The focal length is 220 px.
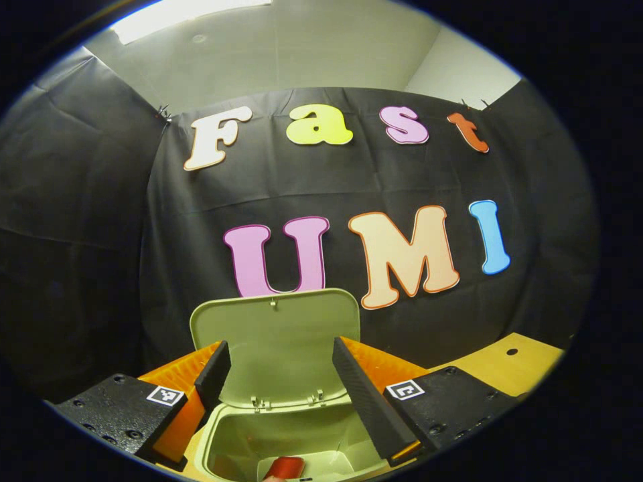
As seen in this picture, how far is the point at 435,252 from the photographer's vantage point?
0.60 m

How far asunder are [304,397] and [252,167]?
0.69m

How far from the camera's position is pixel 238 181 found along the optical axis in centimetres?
62.3

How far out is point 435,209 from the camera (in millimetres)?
627

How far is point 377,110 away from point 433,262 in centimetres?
66.8

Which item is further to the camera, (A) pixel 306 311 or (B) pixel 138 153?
(B) pixel 138 153

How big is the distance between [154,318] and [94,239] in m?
0.38

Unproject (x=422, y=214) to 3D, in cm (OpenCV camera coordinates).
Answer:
(32.6, -9.4, 62.3)

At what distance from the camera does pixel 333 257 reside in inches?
23.51

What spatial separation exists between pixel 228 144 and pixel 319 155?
12.95 inches

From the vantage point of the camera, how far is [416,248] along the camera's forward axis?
0.60 m

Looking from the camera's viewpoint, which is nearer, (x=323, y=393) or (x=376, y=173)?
(x=323, y=393)

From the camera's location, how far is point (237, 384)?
0.609 ft

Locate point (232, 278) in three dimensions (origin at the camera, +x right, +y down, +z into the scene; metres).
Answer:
(-0.267, 0.129, 0.596)

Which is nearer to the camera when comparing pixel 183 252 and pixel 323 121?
pixel 183 252

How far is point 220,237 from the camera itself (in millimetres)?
609

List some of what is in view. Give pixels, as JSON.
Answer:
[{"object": "pale green bin", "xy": [279, 442]}]

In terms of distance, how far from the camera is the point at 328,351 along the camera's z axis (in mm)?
213
